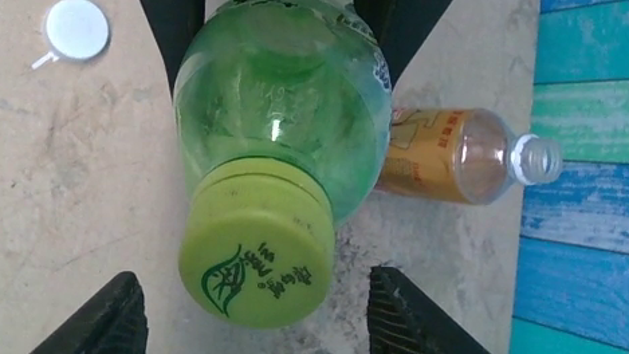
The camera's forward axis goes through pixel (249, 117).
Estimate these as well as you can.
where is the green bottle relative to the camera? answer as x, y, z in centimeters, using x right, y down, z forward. (0.8, -0.4, 11.9)
